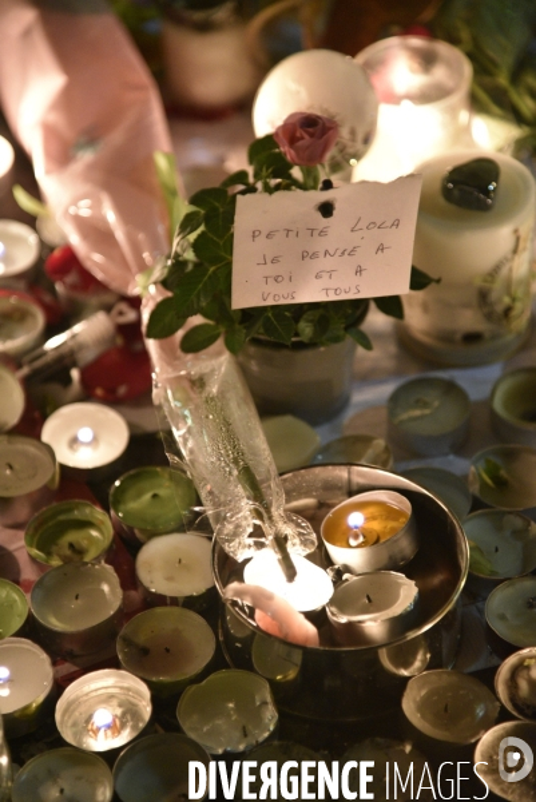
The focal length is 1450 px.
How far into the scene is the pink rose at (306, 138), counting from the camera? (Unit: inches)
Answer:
24
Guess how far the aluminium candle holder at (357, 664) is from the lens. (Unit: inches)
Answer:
22
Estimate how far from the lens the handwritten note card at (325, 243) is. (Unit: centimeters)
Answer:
61
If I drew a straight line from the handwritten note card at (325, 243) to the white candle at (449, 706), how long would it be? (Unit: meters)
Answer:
0.20
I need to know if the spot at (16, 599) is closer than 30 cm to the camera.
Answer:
No.
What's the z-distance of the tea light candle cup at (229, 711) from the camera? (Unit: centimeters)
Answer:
59
